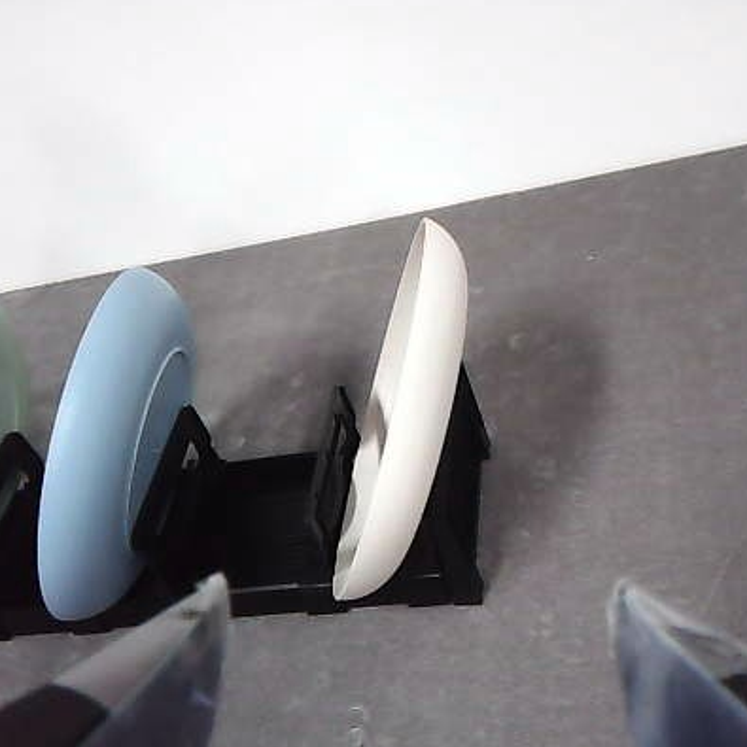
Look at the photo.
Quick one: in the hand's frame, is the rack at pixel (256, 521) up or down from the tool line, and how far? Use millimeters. down 174 millimeters
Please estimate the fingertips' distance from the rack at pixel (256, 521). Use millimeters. 430 millimeters
